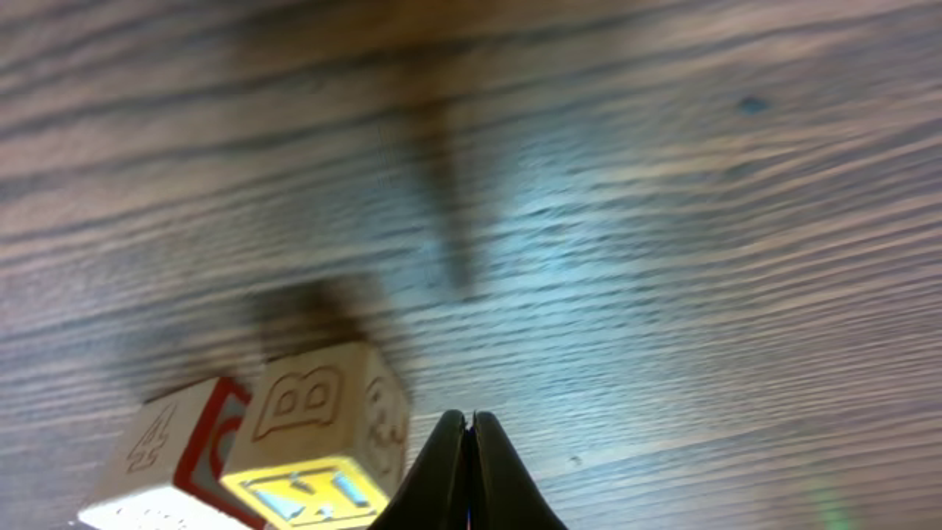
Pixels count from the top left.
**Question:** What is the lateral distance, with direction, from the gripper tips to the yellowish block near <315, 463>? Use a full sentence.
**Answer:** Laterally, the yellowish block near <315, 463> lies away from the gripper tips by 2.9 centimeters to the left.

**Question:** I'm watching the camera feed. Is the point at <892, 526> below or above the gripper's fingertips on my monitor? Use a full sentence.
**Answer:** The point at <892, 526> appears below the gripper's fingertips in the image.

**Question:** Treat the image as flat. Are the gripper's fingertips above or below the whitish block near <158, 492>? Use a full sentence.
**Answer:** The gripper's fingertips appear above the whitish block near <158, 492> in the image.

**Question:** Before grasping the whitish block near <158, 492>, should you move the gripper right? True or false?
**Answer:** False

